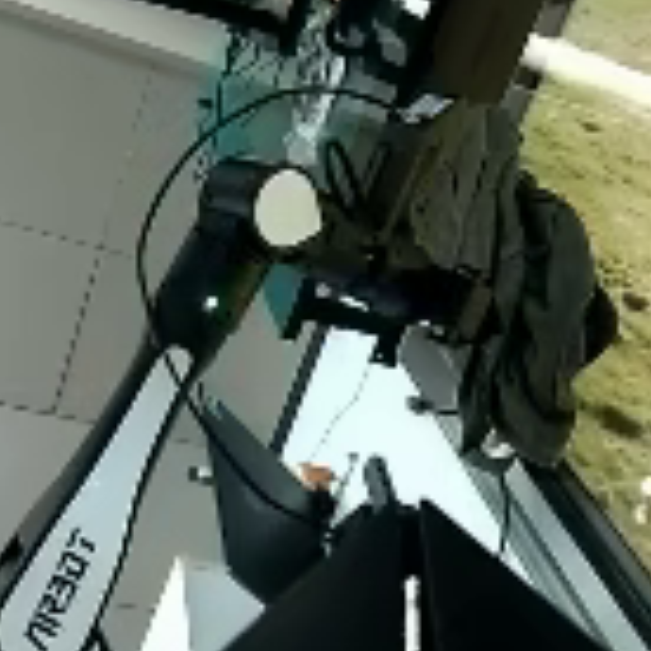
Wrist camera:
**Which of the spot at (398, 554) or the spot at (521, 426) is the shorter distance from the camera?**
spot at (398, 554)

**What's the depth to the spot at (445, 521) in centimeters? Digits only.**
15

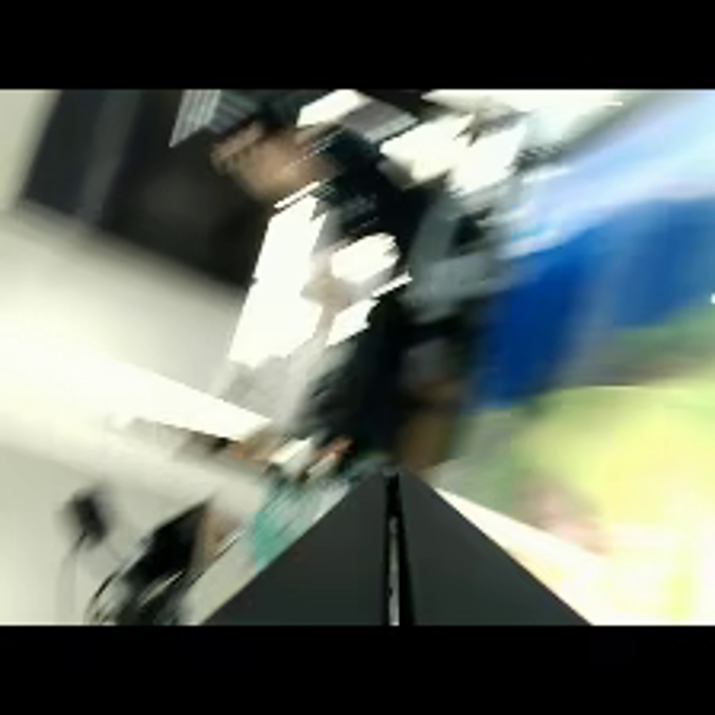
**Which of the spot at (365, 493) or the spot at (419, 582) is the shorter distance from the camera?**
spot at (419, 582)

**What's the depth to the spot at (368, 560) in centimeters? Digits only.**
12

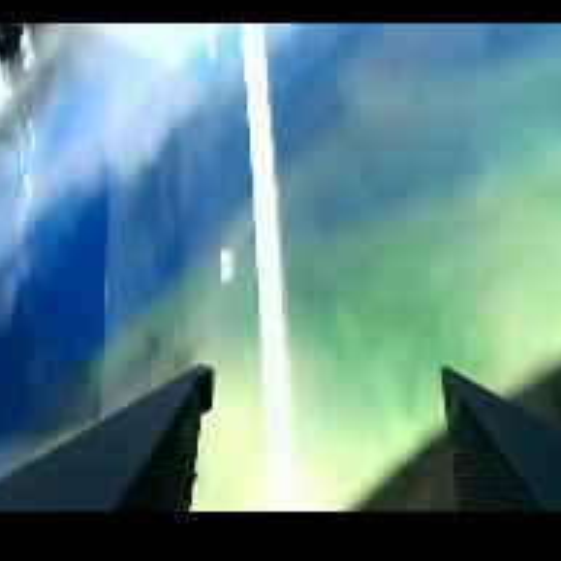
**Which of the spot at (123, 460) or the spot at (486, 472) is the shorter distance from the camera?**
spot at (123, 460)

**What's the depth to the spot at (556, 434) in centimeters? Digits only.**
13

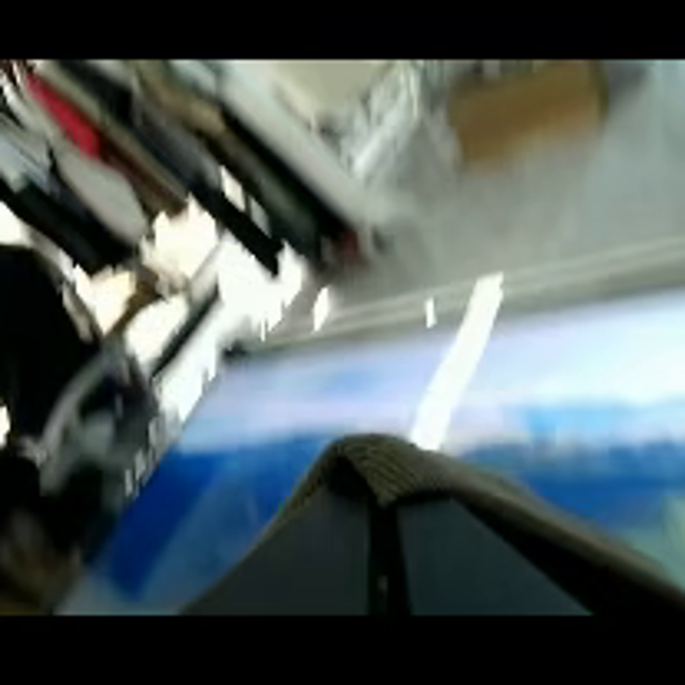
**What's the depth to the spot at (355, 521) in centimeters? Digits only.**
13

